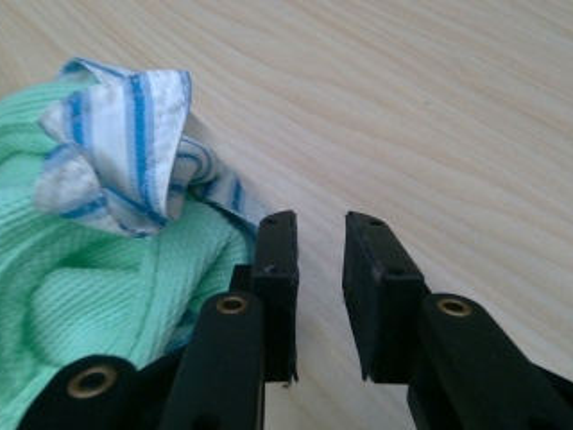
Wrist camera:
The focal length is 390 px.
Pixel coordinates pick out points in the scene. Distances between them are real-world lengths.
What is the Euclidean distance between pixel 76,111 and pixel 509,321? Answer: The distance is about 0.152 meters.
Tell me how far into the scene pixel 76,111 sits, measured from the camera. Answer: Roughly 0.094 meters.
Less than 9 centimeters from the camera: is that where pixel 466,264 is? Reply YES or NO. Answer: NO
